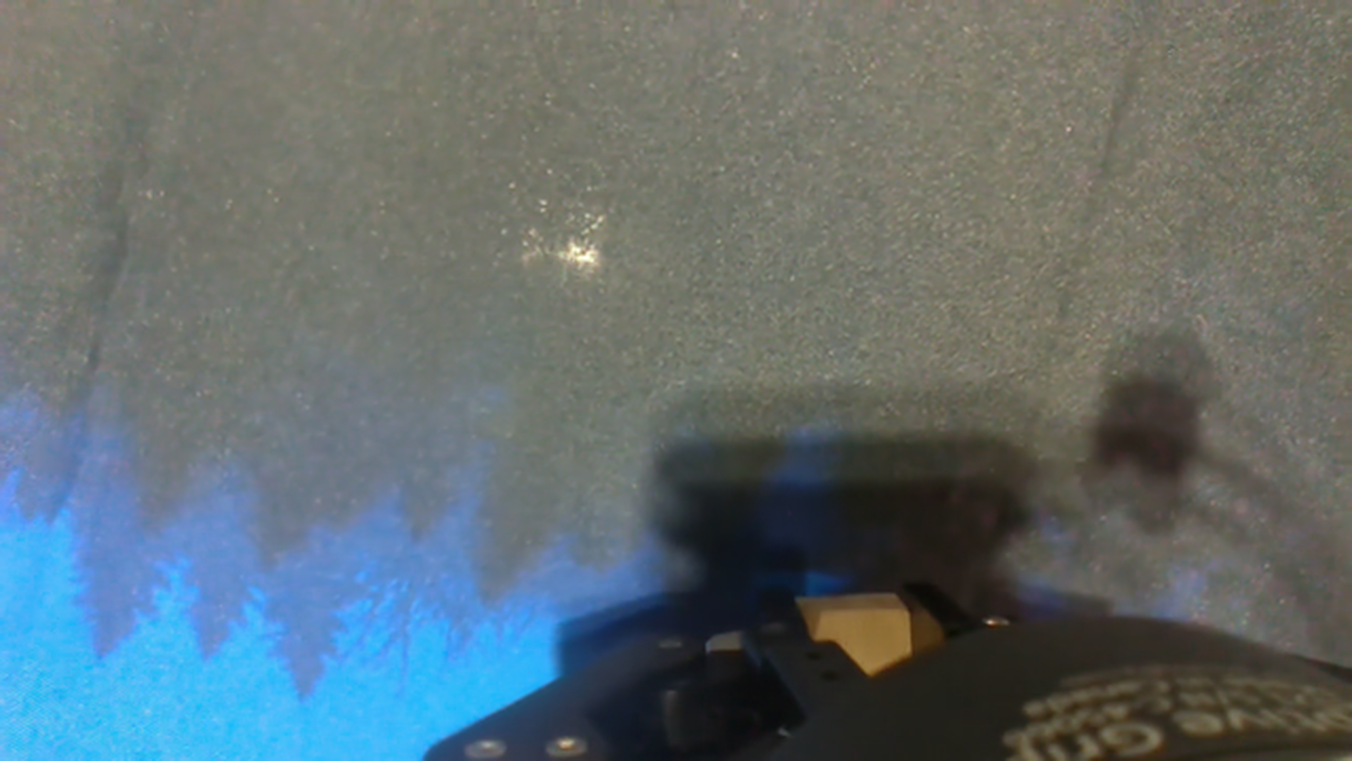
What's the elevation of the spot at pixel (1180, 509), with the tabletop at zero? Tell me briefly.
Its height is 0 mm.

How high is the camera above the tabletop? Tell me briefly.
It's 237 mm up.

